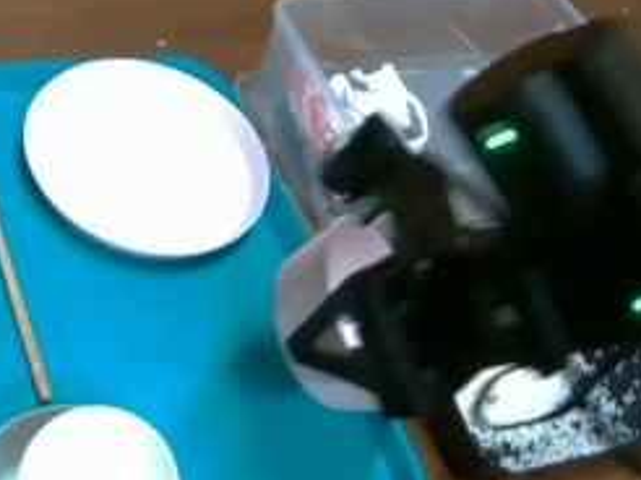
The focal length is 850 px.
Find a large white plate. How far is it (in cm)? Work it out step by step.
Location: (142, 144)
Edge pixels: (33, 102), (259, 215)
Apparent size = √((259 − 33)² + (215 − 102)²) = 253 px
Real size ≈ 18.5 cm
Distance = focal length × real size / apparent size = 850 × 18.5 / 253 = 62.2 cm
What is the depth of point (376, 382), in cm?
38.5
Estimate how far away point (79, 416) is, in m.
0.419
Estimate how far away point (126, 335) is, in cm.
55.6
